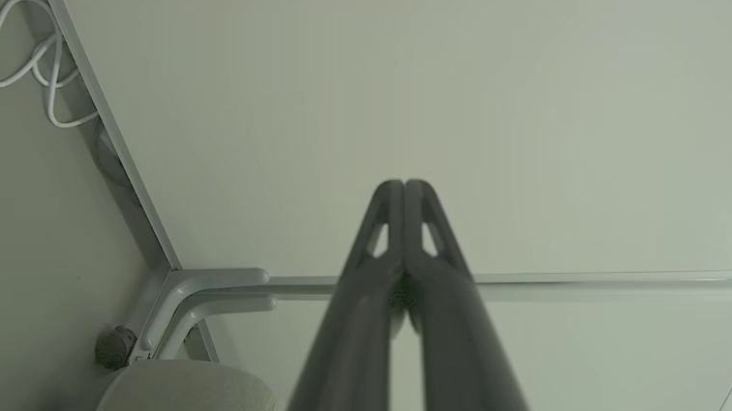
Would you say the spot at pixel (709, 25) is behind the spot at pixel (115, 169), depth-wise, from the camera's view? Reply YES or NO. NO
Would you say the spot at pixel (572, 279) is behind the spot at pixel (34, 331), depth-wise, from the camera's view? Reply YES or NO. YES
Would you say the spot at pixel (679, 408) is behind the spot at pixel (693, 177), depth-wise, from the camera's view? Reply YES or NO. YES
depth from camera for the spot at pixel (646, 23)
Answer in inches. 22.4 inches.
